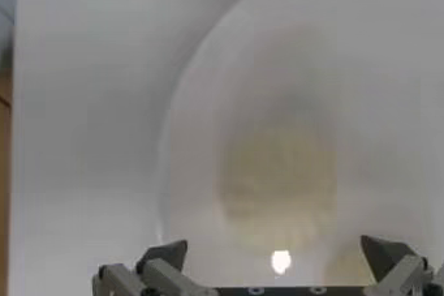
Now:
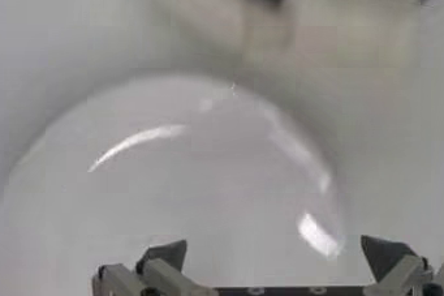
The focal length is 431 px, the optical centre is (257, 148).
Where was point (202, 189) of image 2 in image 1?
[401, 104]
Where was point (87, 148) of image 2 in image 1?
[261, 53]
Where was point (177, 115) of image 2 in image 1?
[368, 5]
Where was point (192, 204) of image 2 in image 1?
[389, 123]
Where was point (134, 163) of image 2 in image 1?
[317, 72]
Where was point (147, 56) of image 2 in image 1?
out of view
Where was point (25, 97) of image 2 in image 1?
out of view
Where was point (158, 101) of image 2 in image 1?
out of view
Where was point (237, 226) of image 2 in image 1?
out of view
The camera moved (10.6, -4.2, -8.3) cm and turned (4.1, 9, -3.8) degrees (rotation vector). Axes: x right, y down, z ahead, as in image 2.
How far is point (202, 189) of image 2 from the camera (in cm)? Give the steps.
In image 1: (401, 104)
Lens distortion: small
Corrected for the turn = (401, 104) rotated by (-4.1, -9, 3.8) degrees = (330, 143)
Parallax in x = 330 - 202 = 128 px
Pixels from centre = 330 - 257 = 73 px
Depth = (focal length · move right - pixels from centre · move ahead) / parallax = (431 · 10.6 - 73 · (-8.3)) / 128 = (4568.6 - (-605.9)) / 128 = 5174.5 / 128 = 40.4 cm
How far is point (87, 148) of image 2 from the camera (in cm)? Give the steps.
In image 1: (261, 53)
Lens distortion: small
Corrected for the turn = (261, 53) rotated by (-4.1, -9, 3.8) degrees = (199, 82)
Parallax in x = 199 - 87 = 112 px
Pixels from centre = 199 - 257 = -58 px
Depth = (focal length · move right - pixels from centre · move ahead) / parallax = (431 · 10.6 - (-58) · (-8.3)) / 112 = (4568.6 - 481.4) / 112 = 4087.2 / 112 = 36.5 cm
